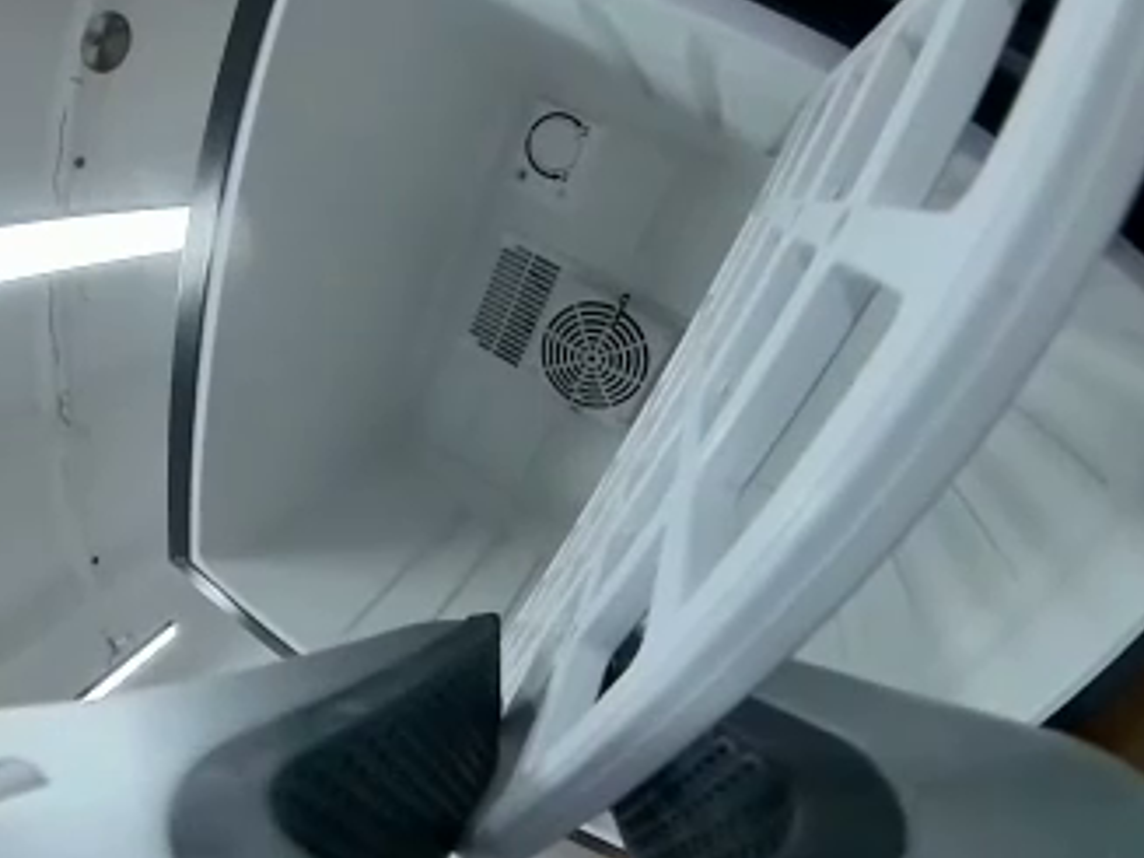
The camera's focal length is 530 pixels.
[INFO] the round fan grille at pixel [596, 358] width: 80mm
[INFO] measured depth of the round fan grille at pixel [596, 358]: 379mm
